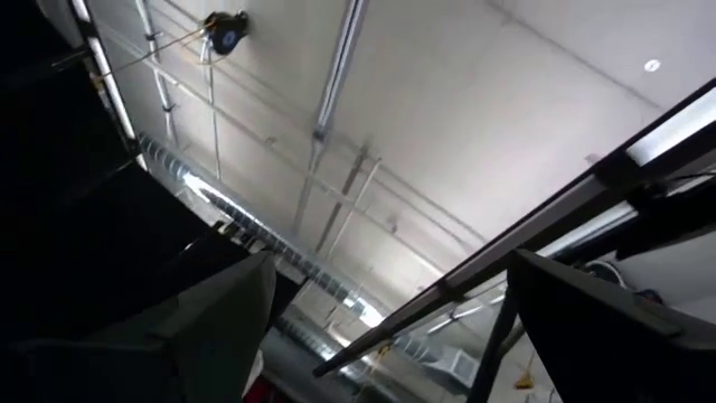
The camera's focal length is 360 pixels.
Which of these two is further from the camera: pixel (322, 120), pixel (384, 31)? pixel (322, 120)
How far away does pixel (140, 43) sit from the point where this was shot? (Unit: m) I'd say 3.46 metres.
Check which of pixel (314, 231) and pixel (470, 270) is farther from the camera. pixel (314, 231)
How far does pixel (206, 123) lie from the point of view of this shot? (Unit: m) I'd estimate 3.74 metres.
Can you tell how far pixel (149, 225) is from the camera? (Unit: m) I'd estimate 1.74 metres.
